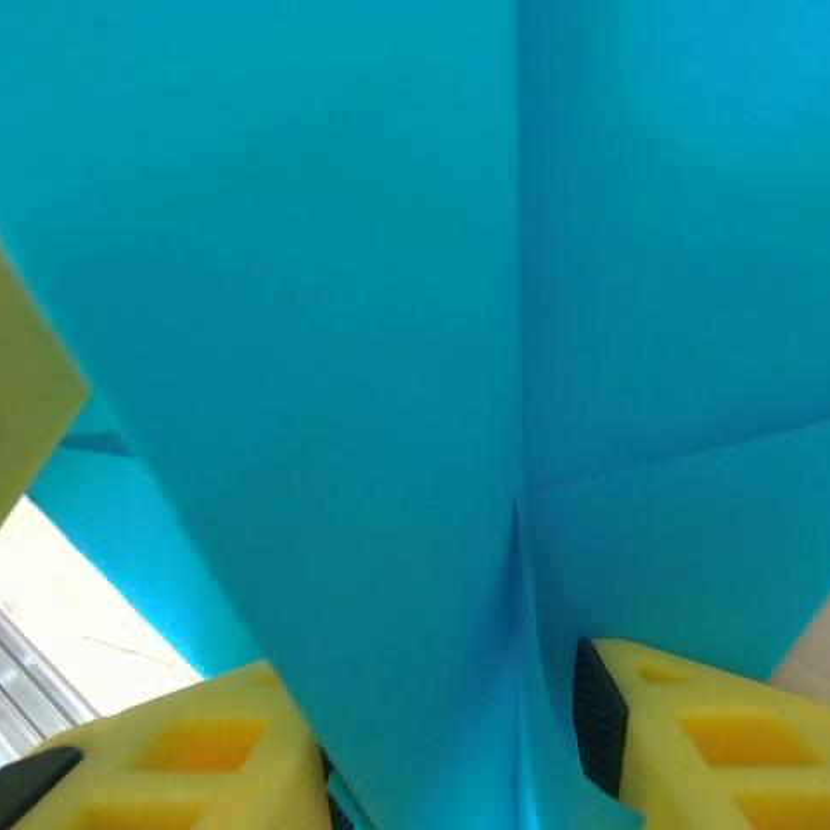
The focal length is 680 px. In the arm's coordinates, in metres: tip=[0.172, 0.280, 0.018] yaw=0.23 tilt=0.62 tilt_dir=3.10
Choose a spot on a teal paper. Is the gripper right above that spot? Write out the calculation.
Teal paper: at (510, 329)
Spot straight below the gripper: (469, 673)
Error right in the picture ≈ 0.005 m
Error up in the picture ≈ 0.047 m
Picture right, in the arm's axes = (cos(yaw), sin(yaw)) = (cos(0.23), sin(0.23)) = (0.974, 0.228)
Picture up, in the arm's axes = (-sin(yaw), cos(yaw)) = (-0.228, 0.974)
Move = error right · picture right + error up · picture up = 0.005 · (0.974, 0.228) + 0.047 · (-0.228, 0.974) = (-0.006, 0.047) m
New position = tip + move = (0.172, 0.280) + (-0.006, 0.047) = (0.166, 0.327) m
Length of the move = √((-0.006)² + 0.047²) = 0.047 m
Lined up (within 0.02 m)? 0.047 ≥ 0.02, so no
